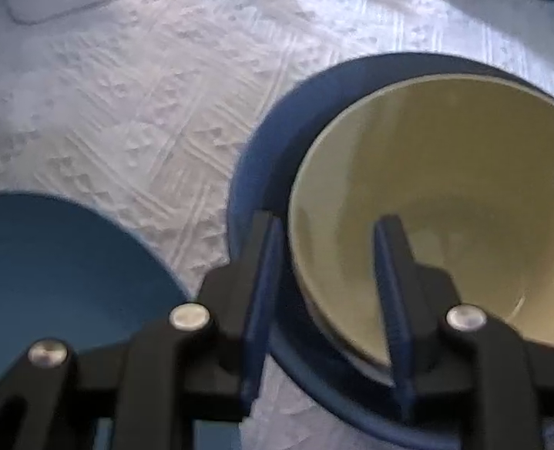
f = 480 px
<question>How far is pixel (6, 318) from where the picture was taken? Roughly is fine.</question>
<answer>20 centimetres</answer>
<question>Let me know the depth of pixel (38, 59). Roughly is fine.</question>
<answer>30 centimetres</answer>
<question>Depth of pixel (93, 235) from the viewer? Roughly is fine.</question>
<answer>19 centimetres</answer>
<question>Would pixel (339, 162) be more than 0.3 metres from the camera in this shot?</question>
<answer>no</answer>
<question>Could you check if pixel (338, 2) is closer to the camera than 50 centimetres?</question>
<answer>yes</answer>
